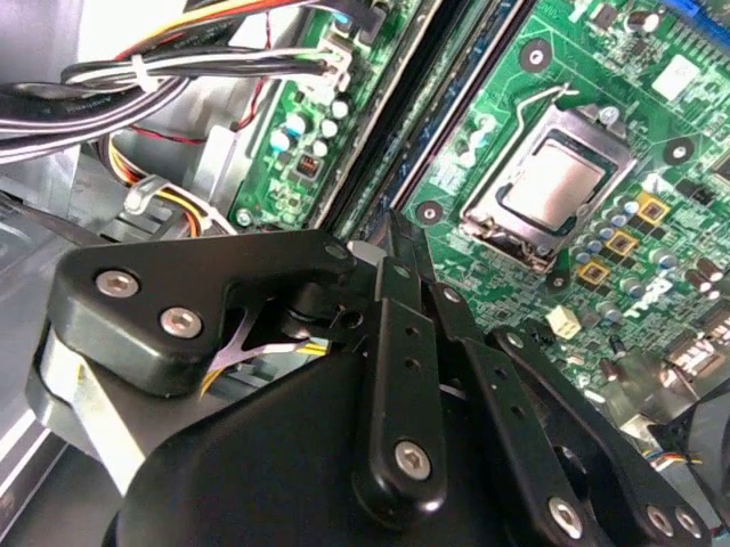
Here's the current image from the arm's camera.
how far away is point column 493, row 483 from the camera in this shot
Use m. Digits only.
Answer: 0.077
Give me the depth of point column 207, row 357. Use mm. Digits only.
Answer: 72
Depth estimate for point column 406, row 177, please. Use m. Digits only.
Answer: 0.197
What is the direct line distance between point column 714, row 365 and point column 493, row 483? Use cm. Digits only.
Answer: 22.9
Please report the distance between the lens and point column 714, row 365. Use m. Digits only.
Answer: 0.236
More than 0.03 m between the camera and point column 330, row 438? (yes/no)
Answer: yes
